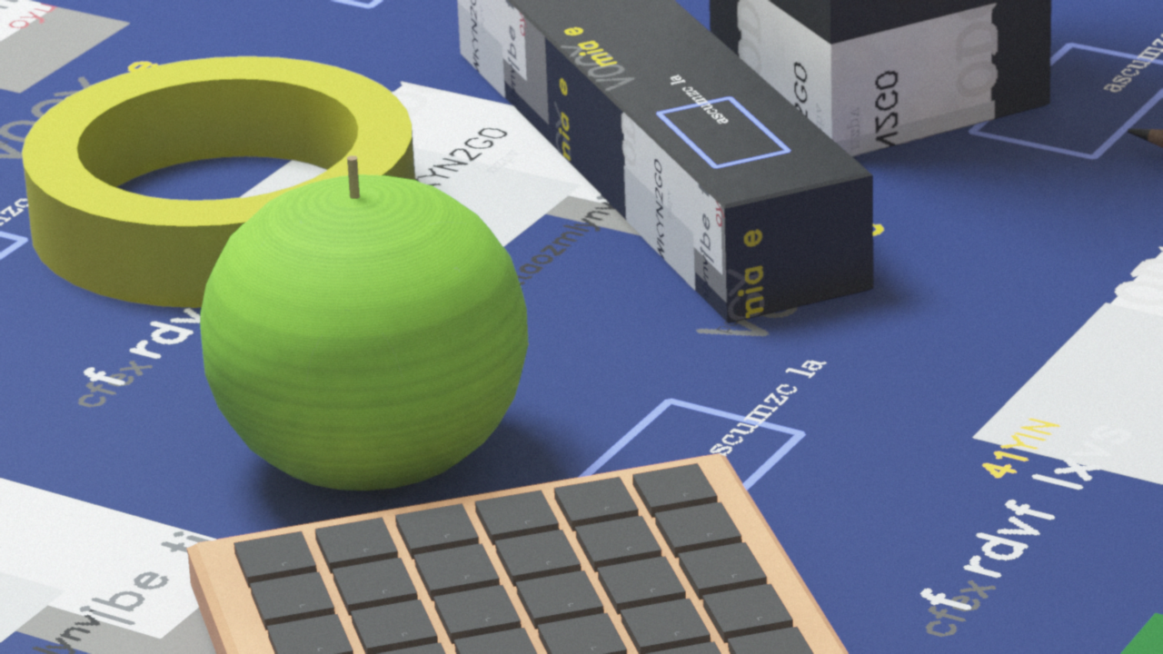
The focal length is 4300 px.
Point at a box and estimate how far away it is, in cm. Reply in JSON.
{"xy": [684, 146], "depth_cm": 112.0}
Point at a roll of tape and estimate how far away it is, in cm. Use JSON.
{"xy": [185, 128], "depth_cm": 119.7}
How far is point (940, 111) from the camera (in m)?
1.196
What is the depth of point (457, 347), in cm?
100.1
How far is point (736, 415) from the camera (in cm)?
106.3
